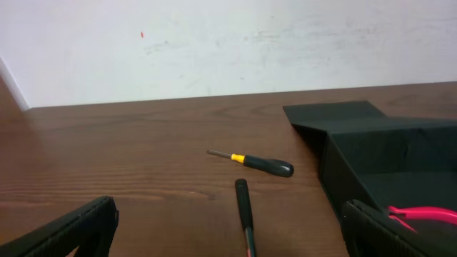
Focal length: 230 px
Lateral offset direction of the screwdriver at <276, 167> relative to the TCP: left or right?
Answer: right
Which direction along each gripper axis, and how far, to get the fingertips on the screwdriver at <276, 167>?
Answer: right: 69 millimeters, then down: 131 millimeters, then forward: 214 millimeters
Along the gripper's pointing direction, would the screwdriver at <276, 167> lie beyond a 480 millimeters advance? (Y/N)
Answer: N
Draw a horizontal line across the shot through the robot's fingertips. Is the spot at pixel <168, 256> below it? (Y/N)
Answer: Y
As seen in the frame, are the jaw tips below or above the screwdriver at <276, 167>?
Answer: below
